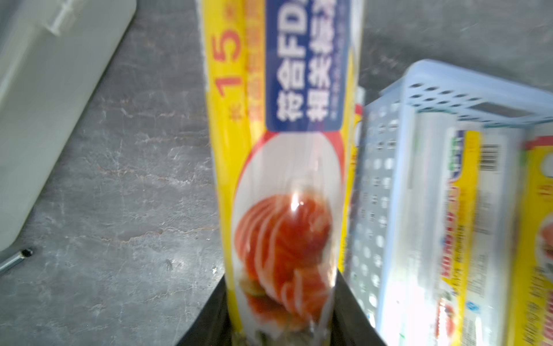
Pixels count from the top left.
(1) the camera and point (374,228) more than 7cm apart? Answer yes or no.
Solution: Yes.
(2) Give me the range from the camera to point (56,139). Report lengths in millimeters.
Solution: 160mm.
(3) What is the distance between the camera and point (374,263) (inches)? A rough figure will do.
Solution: 6in.
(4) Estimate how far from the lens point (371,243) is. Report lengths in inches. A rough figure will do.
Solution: 6in.
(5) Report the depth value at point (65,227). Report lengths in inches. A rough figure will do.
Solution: 7in.
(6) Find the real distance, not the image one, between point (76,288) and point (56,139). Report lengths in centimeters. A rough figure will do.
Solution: 13cm.
